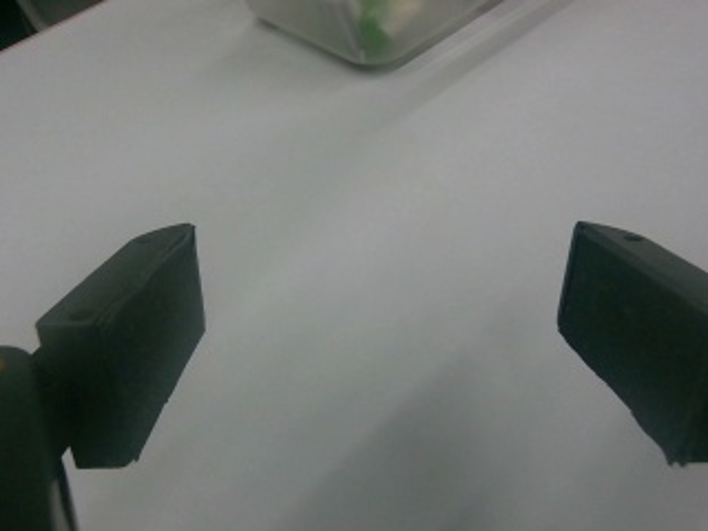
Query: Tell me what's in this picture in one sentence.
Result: A gripper's two dark jaws are spread apart above a mostly bare white surface, and a clear container with something green and pale inside is partly visible at the top.
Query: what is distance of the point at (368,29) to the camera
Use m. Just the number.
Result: 0.219
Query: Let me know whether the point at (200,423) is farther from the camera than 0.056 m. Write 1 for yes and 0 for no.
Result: 1
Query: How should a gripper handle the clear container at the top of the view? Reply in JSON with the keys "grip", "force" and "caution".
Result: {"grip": "hold it by two opposite sides", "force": "gentle", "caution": "keep it level and avoid squeezing the thin-looking walls"}
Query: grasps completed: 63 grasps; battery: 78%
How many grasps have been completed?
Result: 63 grasps
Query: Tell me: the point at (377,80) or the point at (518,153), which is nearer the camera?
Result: point at (518,153)
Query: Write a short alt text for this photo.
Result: Two dark gripper fingers held open over a white surface, with part of a see-through container at the top edge.
